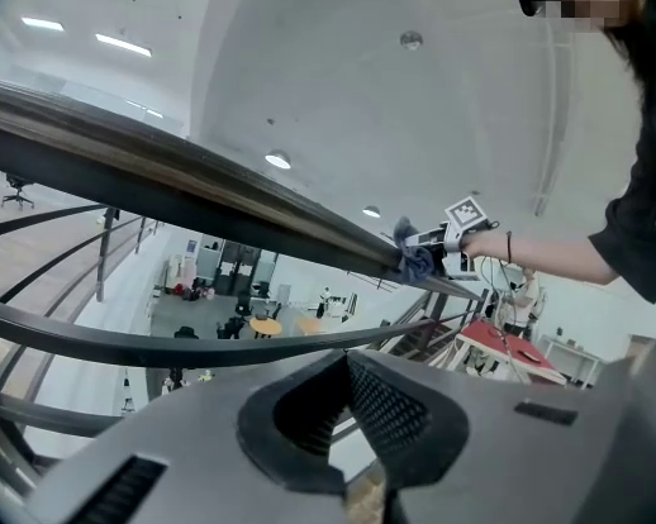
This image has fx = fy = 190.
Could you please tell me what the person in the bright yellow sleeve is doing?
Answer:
The sleeve is actually black, not yellow.
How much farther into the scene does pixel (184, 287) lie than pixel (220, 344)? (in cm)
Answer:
657.7 cm.
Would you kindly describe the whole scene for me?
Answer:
A person on the right reaches out with a hand-held gripper device, which is holding a bluish cloth against a dark railing. The railing runs across the view, and beyond it is a lower floor with round tables and chairs. A table with a red top stands on the right, and the camera's own grey gripper with black jaws fills the bottom of the image.
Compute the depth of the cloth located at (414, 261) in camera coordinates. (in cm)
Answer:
41.1 cm.
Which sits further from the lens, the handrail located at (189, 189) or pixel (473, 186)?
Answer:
Pixel (473, 186).
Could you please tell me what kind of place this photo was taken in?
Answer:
It appears to be a large indoor space with white walls, seen from beside a railing that overlooks a lower floor.
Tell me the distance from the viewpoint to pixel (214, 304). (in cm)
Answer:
747.5 cm.
